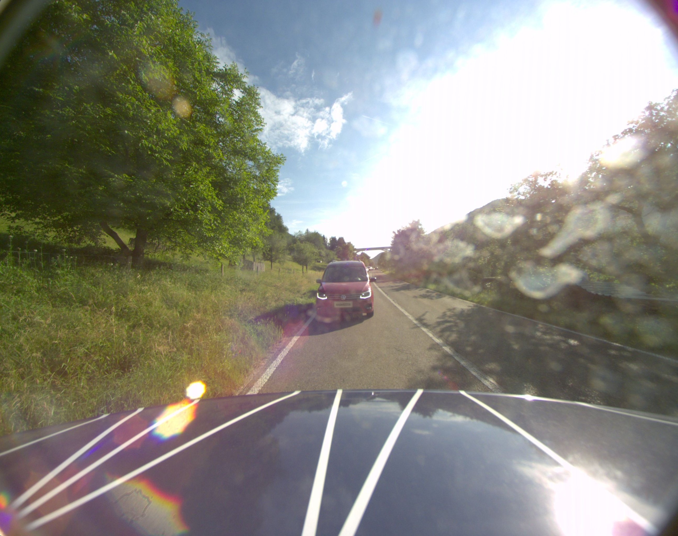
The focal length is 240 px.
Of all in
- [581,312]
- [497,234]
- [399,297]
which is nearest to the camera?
[581,312]

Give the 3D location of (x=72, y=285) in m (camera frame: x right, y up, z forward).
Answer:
(-5.97, -0.34, 5.31)

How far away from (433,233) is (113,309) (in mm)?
36996

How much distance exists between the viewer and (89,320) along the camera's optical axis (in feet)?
16.0

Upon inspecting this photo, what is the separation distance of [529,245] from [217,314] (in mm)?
12022

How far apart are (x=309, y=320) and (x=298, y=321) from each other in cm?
52

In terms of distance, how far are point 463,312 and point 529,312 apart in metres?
1.81

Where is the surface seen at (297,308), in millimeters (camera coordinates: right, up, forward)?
(-1640, -1443, 9065)

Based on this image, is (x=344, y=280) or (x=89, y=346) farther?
(x=344, y=280)

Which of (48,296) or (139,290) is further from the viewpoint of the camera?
(139,290)

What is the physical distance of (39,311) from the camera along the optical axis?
4606 millimetres

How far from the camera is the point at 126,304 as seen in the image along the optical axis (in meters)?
5.17

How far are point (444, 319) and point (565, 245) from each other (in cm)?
493

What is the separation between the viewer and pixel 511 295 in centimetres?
1004

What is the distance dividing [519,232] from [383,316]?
6397mm

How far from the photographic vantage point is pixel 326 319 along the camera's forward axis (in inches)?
262

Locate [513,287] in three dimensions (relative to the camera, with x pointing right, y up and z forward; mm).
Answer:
(7329, -707, 10061)

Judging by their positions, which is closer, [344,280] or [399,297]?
[344,280]

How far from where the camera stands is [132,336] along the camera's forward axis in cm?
488

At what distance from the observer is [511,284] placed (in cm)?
999

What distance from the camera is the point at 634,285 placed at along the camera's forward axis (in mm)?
8434

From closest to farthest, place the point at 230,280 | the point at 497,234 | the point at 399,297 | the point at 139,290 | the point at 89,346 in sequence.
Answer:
1. the point at 89,346
2. the point at 139,290
3. the point at 497,234
4. the point at 230,280
5. the point at 399,297

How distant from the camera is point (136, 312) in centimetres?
511
